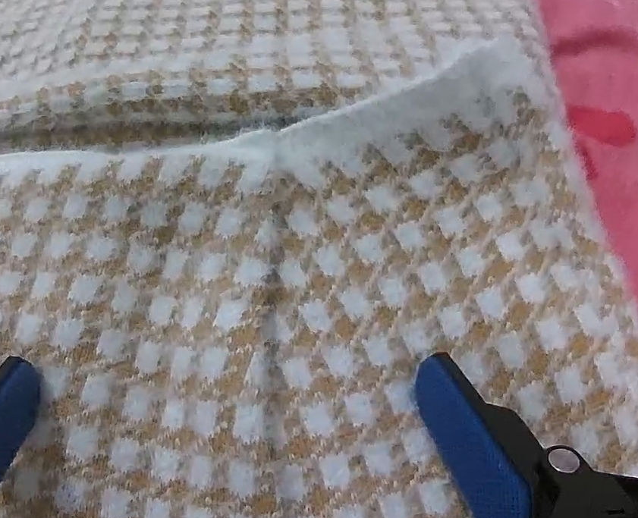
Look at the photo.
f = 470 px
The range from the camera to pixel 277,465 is 10.0 cm.
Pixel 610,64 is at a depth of 19.7 cm.
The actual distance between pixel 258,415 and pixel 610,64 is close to 23.6 cm.
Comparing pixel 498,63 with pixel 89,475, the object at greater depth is pixel 498,63.
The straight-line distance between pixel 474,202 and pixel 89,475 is 11.9 cm.
